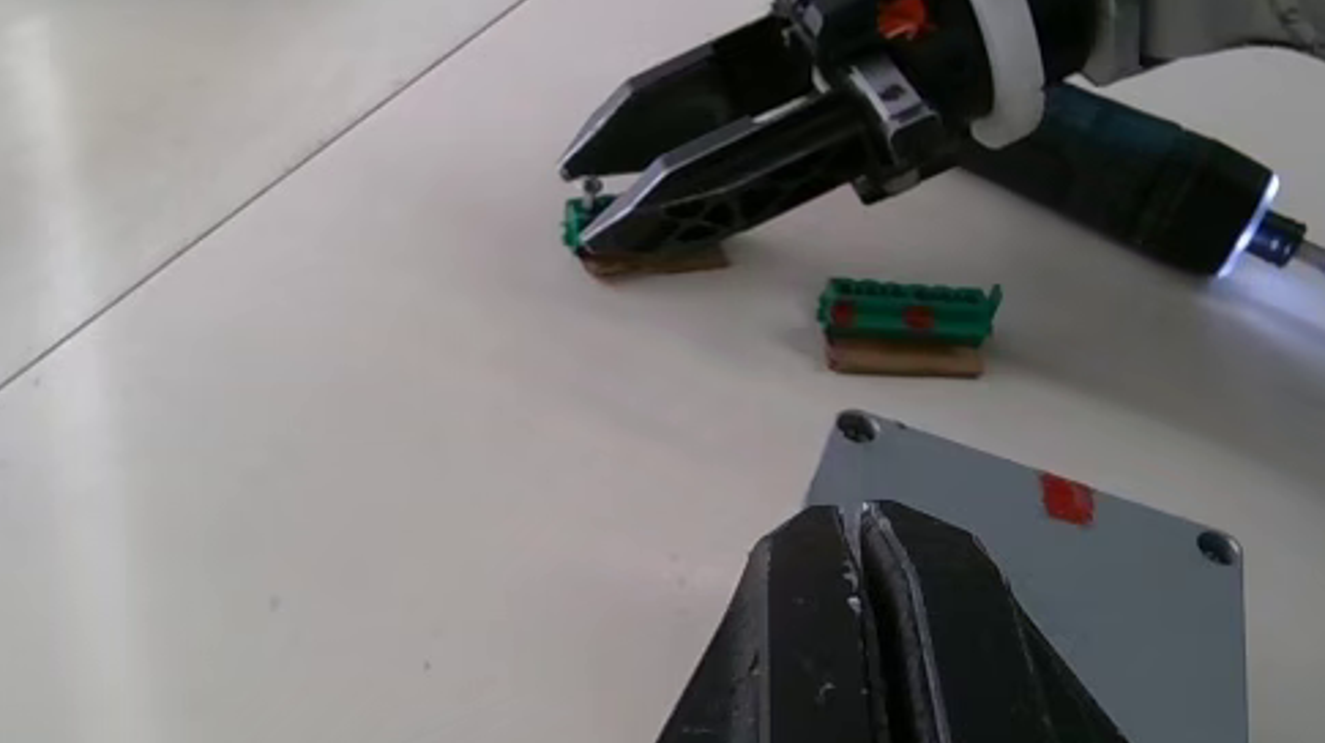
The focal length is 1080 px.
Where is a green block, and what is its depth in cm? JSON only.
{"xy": [861, 310], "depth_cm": 28.4}
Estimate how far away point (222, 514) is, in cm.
22.9
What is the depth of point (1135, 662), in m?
0.171
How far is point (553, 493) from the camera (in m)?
0.247
